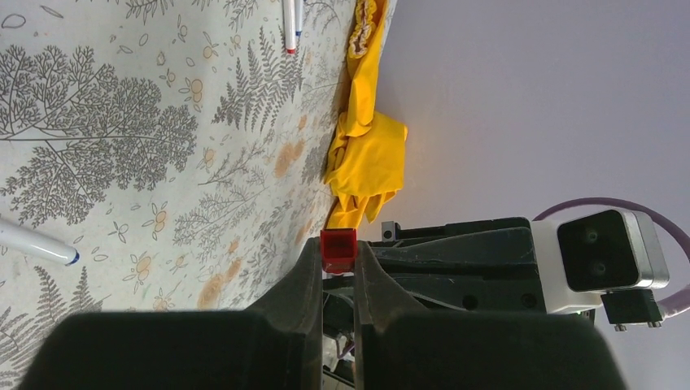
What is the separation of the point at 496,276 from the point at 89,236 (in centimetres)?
23.2

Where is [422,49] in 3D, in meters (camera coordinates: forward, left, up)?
(0.737, -0.161, 0.316)

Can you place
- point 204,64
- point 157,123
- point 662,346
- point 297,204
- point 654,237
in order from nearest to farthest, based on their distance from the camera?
point 654,237, point 157,123, point 204,64, point 297,204, point 662,346

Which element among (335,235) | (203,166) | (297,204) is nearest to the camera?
(335,235)

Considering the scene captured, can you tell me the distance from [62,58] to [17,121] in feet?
0.107

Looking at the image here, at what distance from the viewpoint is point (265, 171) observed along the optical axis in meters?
0.391

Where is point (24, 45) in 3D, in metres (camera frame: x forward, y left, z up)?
(0.137, 0.128, 0.061)

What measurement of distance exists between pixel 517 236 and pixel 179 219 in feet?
0.789

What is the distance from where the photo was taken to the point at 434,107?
0.762m

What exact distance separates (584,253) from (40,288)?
298mm

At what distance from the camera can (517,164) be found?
2.437ft

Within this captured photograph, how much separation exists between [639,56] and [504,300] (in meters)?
0.703

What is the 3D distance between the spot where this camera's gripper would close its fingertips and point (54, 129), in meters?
0.142

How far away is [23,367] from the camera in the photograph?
0.619 ft

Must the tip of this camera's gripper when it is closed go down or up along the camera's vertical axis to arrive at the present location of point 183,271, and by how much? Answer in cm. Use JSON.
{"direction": "down", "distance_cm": 4.5}

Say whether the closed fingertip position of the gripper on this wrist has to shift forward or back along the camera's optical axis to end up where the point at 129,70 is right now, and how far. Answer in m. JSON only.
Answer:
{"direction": "forward", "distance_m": 0.035}

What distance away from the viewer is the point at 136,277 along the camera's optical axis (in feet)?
0.812

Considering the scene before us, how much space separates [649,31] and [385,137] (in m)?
0.502

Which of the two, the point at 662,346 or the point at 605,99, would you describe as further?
the point at 662,346

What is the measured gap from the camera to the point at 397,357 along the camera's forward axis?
3.4 centimetres

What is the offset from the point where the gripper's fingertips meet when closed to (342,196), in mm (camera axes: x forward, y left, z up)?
(559, 7, 24)

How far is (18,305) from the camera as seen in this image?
173 millimetres

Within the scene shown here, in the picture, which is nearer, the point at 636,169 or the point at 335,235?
the point at 335,235

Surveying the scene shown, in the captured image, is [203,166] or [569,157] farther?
[569,157]

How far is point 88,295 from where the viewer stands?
0.696 feet

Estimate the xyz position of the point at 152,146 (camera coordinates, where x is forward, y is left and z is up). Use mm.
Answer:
(219, 123, 33)

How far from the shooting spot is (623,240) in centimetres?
18.2
